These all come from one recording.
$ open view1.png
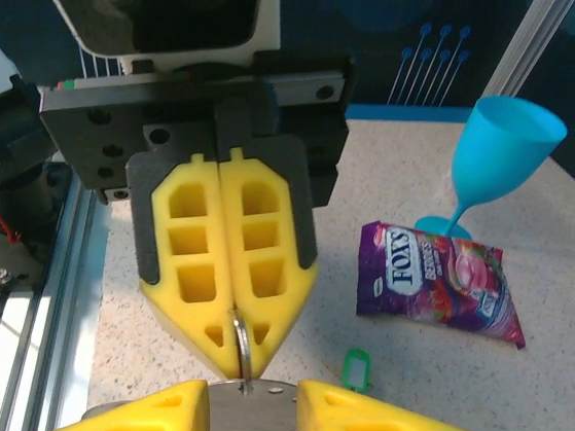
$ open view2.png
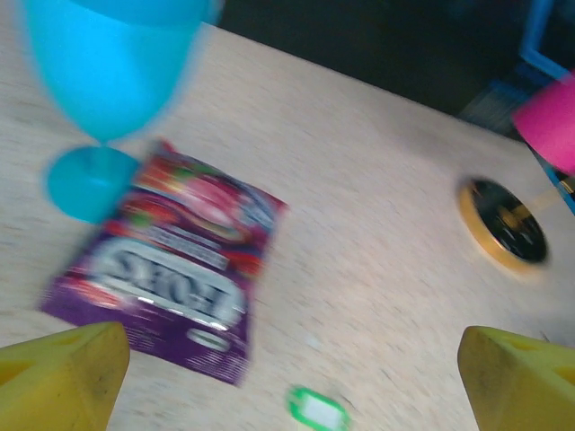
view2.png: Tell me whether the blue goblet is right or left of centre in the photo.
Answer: left
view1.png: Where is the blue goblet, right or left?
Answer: right
